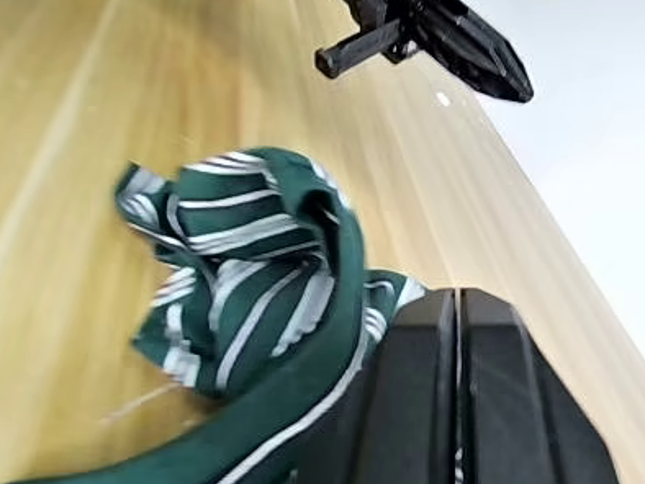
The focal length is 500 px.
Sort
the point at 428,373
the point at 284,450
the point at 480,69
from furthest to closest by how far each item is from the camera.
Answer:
the point at 480,69 → the point at 284,450 → the point at 428,373

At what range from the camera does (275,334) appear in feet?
0.681

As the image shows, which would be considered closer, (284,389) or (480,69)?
(284,389)

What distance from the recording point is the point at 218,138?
0.310m

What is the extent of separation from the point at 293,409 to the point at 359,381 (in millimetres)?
107

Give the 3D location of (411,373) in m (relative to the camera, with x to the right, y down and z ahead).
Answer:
(0.012, 0.018, 0.067)

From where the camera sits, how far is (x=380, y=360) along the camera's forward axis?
7.0 cm

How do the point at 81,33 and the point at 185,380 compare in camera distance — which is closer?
the point at 185,380

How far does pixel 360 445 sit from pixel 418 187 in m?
0.407

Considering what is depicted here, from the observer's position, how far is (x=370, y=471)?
59 millimetres

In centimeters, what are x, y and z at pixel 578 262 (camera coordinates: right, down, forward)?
(36.8, 2.9, 66.7)

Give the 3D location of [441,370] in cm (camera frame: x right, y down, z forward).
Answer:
(1.7, 1.8, 6.8)

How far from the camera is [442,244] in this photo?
413mm

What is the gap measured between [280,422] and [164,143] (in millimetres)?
174

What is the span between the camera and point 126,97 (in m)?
0.286

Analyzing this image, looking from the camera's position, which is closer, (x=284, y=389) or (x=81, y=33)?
(x=284, y=389)

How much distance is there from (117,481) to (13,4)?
254 millimetres

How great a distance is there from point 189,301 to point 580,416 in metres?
0.177

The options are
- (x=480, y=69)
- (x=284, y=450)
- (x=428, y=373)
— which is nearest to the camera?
(x=428, y=373)

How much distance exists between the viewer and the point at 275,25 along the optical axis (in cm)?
48.6

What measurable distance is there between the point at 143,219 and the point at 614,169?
26.44 inches

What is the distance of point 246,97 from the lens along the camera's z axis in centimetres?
35.8

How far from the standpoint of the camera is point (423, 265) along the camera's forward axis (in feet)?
1.199
